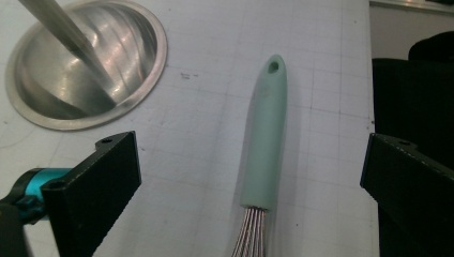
Query: Any idea how wide the pale green handle at <259, 194> is?
Result: The pale green handle at <259, 194>: about 0.9 inches.
